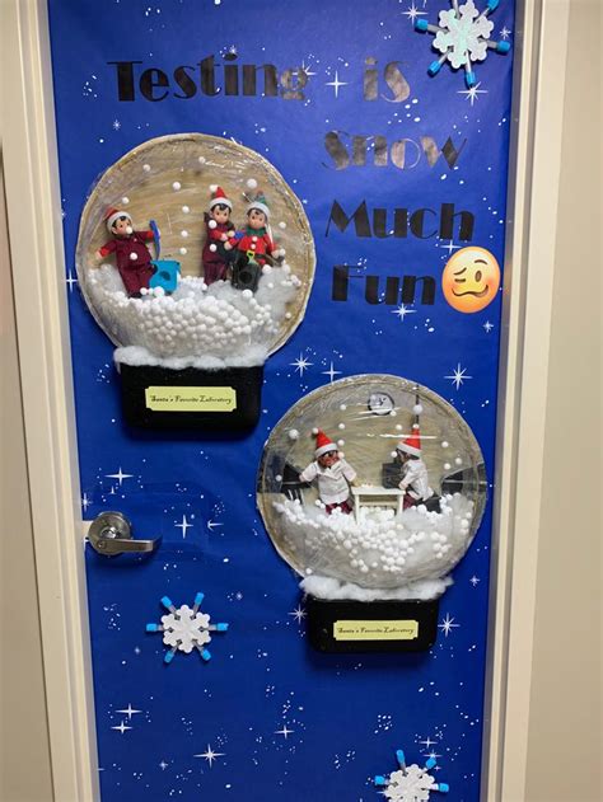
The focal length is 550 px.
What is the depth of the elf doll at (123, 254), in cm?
83.8
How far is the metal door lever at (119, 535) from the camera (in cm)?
91.4
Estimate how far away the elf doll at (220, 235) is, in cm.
83.1
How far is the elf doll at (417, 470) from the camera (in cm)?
89.2
